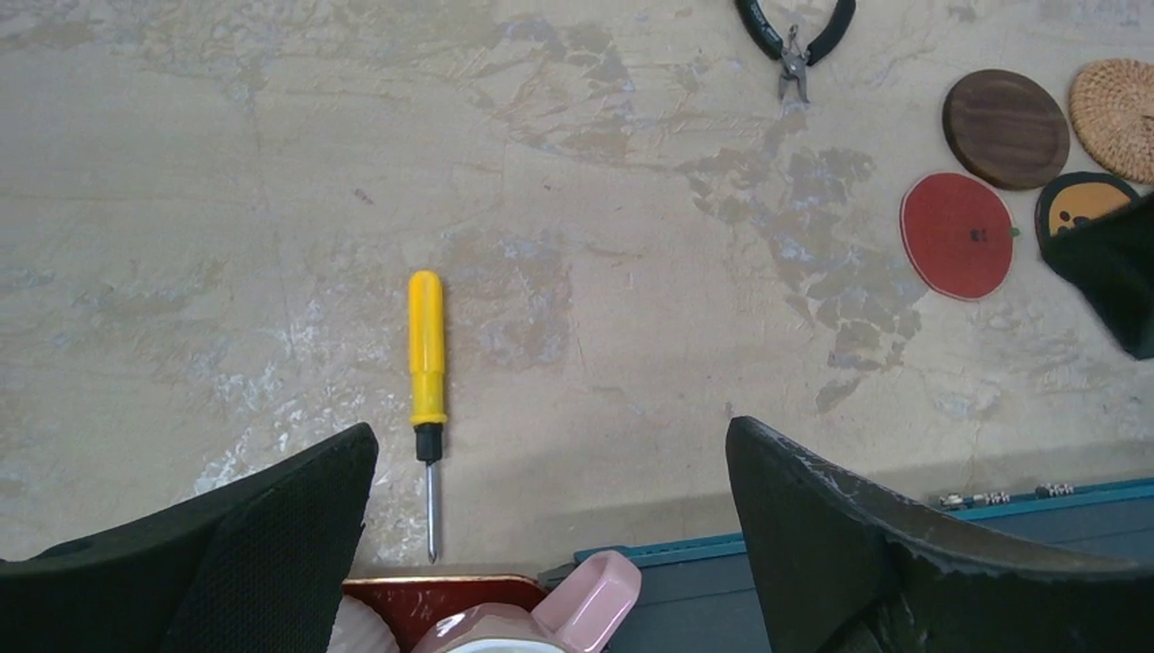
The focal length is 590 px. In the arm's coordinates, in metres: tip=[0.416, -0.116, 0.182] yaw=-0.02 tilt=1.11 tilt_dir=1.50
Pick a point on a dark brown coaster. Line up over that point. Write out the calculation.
Dark brown coaster: pixel (1003, 121)
Spot straight below the gripper: (532, 465)
Offset right in the image ≈ 0.309 m
Offset up in the image ≈ 0.229 m
Image right, in the arm's axes = (cos(yaw), sin(yaw)) = (cos(-0.02), sin(-0.02)) = (1.000, -0.020)
Image up, in the arm's axes = (-sin(yaw), cos(yaw)) = (0.020, 1.000)
Move = offset right × image right + offset up × image up = 0.309 × (1.000, -0.020) + 0.229 × (0.020, 1.000) = (0.314, 0.223) m
New position = tip + move = (0.416, -0.116) + (0.314, 0.223) = (0.730, 0.107) m
Length of the move = √(0.314² + 0.223²) = 0.385 m
Lined up before moving (within 0.02 m)? 0.385 ≥ 0.02, so no
